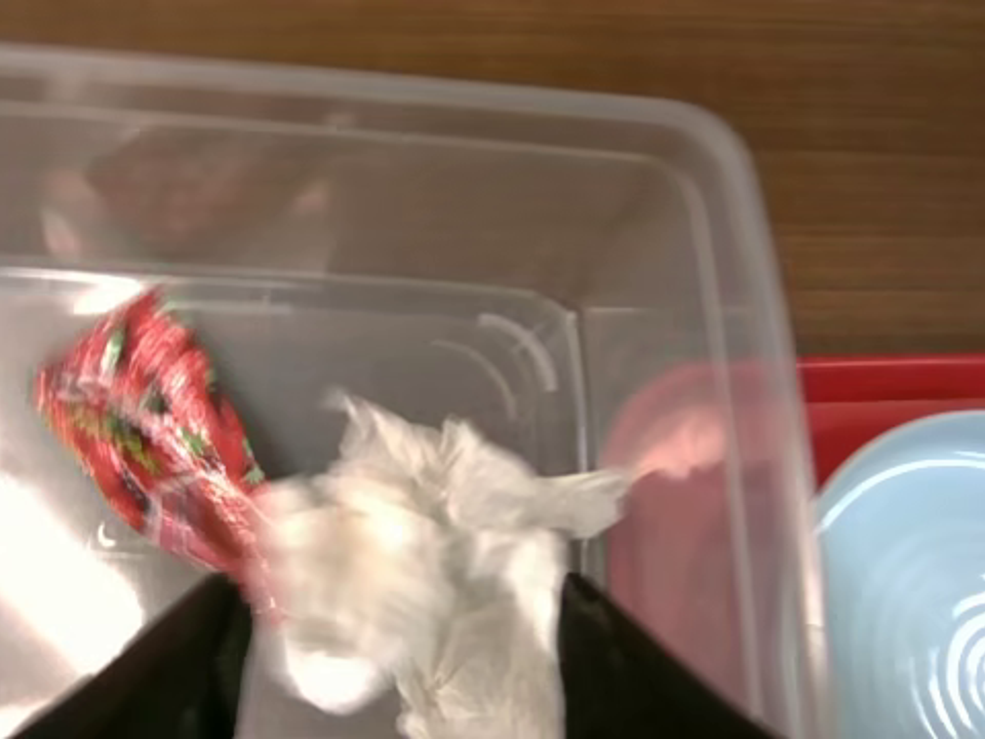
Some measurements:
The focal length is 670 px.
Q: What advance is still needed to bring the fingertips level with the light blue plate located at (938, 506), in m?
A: About 0.122 m.
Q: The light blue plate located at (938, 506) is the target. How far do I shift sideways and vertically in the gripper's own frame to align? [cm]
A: Move the gripper 19.5 cm to the right and 7.7 cm down.
